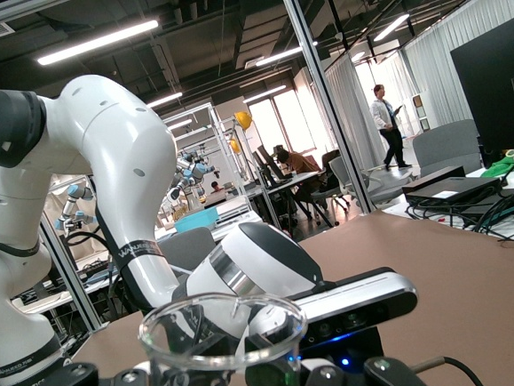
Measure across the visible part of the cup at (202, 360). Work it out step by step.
True size ≈ 4.7 cm
Endpoints: (149, 360), (298, 360)
Size in the image = 298 - 149 = 149 px
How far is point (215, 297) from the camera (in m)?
0.15
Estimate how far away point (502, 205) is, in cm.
82.1
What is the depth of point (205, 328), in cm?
14.3
